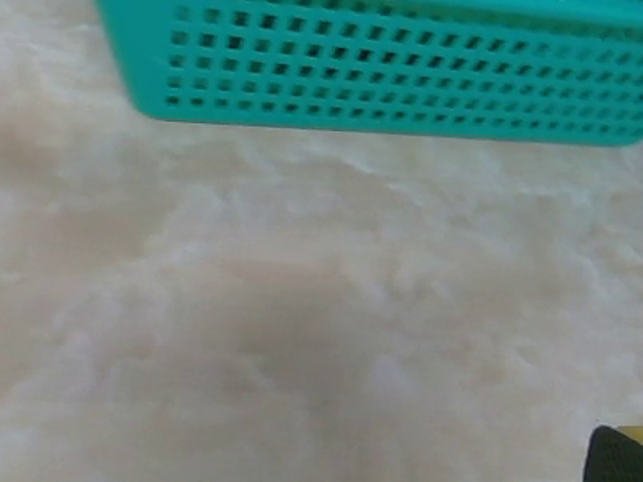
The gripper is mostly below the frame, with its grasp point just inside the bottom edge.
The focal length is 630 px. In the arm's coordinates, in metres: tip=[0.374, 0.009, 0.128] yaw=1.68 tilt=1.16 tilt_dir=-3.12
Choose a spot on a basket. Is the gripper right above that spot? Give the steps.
Basket: at (223, 34)
Where the gripper would land: below the image
Offset right in the image ≈ -0.018 m
Offset up in the image ≈ 0.179 m
Image right, in the arm's axes = (cos(yaw), sin(yaw)) = (cos(1.68), sin(1.68)) = (-0.109, 0.994)
Image up, in the arm's axes = (-sin(yaw), cos(yaw)) = (-0.994, -0.109)
Move = offset right × image right + offset up × image up = -0.018 × (-0.109, 0.994) + 0.179 × (-0.994, -0.109) = (-0.176, -0.037) m
Target = tip + move = (0.374, 0.009) + (-0.176, -0.037) = (0.198, -0.028) m
Distance to move = √((-0.176)² + (-0.037)²) = 0.180 m
Lined up (within 0.02 m)? 0.180 ≥ 0.02, so no
